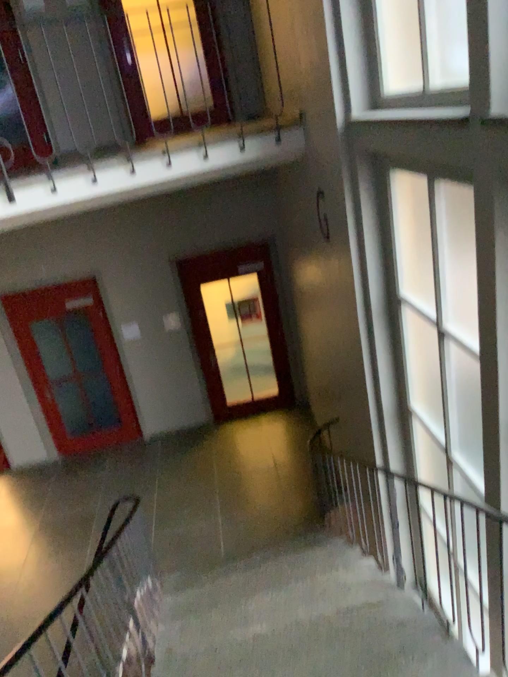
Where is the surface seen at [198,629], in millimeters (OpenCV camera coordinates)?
(-339, 1861, 3514)

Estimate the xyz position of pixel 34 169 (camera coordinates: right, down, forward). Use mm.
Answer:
(-1478, -1096, 3814)

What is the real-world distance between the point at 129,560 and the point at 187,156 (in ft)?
9.71

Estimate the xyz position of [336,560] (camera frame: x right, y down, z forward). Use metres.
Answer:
(0.62, 1.71, 4.18)

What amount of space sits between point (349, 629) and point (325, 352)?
238 cm

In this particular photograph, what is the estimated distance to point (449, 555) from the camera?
3062mm

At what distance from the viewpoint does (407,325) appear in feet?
12.9

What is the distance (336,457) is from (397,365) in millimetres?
1180

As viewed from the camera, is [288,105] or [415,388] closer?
[415,388]

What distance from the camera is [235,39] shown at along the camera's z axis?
4027 mm

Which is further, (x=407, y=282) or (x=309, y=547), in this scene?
(x=309, y=547)

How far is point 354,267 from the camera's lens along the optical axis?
388 cm

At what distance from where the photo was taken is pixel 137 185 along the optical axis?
13.7 ft

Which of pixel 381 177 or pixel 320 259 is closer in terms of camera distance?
pixel 381 177

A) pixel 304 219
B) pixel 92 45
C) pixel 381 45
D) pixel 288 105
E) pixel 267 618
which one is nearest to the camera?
pixel 381 45

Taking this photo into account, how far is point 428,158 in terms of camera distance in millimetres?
2461

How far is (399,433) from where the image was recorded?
415 centimetres

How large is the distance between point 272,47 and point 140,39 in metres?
0.93

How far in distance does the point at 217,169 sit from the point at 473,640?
347cm

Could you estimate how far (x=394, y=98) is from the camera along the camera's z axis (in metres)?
3.06

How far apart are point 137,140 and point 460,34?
2.42 m

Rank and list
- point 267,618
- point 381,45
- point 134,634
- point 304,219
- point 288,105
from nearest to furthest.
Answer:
point 134,634
point 381,45
point 267,618
point 288,105
point 304,219

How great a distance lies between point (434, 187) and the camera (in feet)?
9.26
